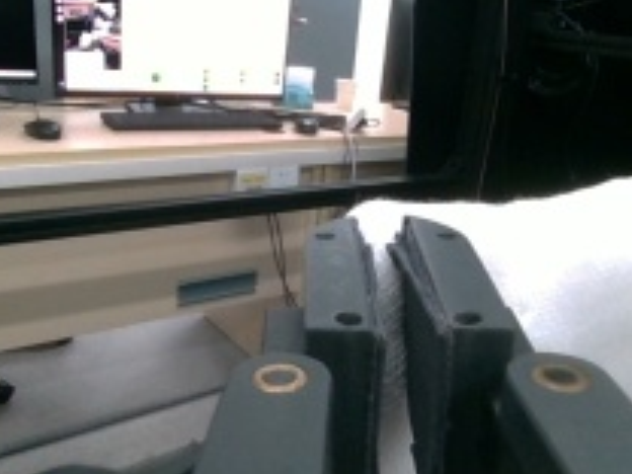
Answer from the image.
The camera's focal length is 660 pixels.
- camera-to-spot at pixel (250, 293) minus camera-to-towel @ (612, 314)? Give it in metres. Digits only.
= 1.50
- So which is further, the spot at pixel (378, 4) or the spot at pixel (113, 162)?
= spot at pixel (378, 4)
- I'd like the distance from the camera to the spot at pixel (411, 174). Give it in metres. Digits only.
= 1.45
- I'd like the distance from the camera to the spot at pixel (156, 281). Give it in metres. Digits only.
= 1.50
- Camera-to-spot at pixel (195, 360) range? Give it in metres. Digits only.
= 2.00
